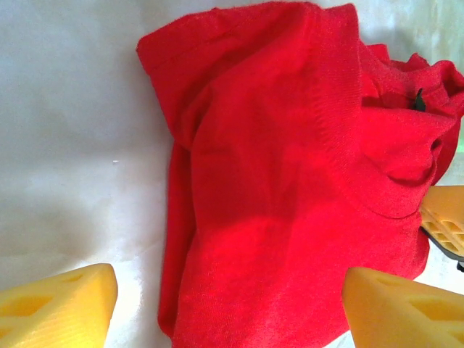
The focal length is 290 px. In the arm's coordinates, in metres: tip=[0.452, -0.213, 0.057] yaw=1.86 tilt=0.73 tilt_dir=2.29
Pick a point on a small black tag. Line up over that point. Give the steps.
Small black tag: at (419, 105)
Spot straight below the gripper: (203, 263)
Offset right in the image: about 0.128 m
Offset up in the image: about 0.062 m
Image right, in the arm's axes = (cos(yaw), sin(yaw)) = (cos(1.86), sin(1.86)) = (-0.285, 0.958)
Image up, in the arm's axes = (-sin(yaw), cos(yaw)) = (-0.958, -0.285)
Move = offset right * image right + offset up * image up = 0.128 * (-0.285, 0.958) + 0.062 * (-0.958, -0.285) = (-0.096, 0.105) m
Target = tip + move = (0.452, -0.213) + (-0.096, 0.105) = (0.356, -0.108) m
Distance to move = sqrt((-0.096)^2 + 0.105^2) = 0.142 m
Lined up before moving (within 0.02 m)? 0.142 >= 0.02, so no
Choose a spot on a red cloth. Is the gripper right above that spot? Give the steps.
Red cloth: at (307, 162)
Spot straight below the gripper: (203, 263)
Offset right in the image: about 0.042 m
Offset up in the image: about 0.036 m
Image right, in the arm's axes = (cos(yaw), sin(yaw)) = (cos(1.86), sin(1.86)) = (-0.285, 0.958)
Image up, in the arm's axes = (-sin(yaw), cos(yaw)) = (-0.958, -0.285)
Move = offset right * image right + offset up * image up = 0.042 * (-0.285, 0.958) + 0.036 * (-0.958, -0.285) = (-0.046, 0.030) m
Target = tip + move = (0.452, -0.213) + (-0.046, 0.030) = (0.406, -0.183) m
Distance to move = sqrt((-0.046)^2 + 0.030^2) = 0.055 m
Lined up (within 0.02 m)? 0.055 >= 0.02, so no
